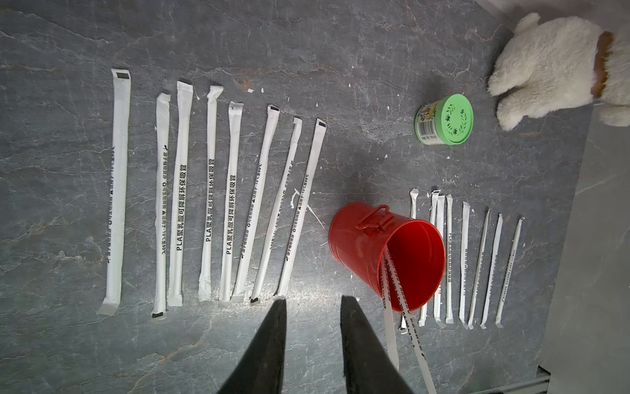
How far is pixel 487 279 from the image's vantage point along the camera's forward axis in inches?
18.28

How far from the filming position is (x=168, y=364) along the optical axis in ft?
0.847

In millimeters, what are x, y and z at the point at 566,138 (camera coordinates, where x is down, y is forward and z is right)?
(-113, 537, 616)

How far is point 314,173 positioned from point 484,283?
0.442 meters

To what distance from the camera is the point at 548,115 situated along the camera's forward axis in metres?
0.502

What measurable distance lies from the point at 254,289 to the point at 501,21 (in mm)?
614

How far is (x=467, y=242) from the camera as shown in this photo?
42.3 centimetres

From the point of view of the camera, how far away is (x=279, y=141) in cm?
28.4

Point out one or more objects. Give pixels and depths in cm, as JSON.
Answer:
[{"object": "can", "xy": [444, 121], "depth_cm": 31.5}]

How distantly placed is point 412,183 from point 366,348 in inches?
13.42

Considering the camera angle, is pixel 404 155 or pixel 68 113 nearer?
pixel 68 113

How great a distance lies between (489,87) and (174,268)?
1.878 ft

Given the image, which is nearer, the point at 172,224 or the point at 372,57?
the point at 172,224

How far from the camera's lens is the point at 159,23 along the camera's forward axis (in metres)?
0.229

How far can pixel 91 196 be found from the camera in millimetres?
221

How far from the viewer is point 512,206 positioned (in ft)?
1.562

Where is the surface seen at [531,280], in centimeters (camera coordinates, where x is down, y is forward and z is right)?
(20.7, 52.9, 52.1)

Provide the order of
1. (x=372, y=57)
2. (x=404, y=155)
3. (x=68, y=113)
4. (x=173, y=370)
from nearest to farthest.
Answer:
(x=68, y=113) → (x=173, y=370) → (x=372, y=57) → (x=404, y=155)
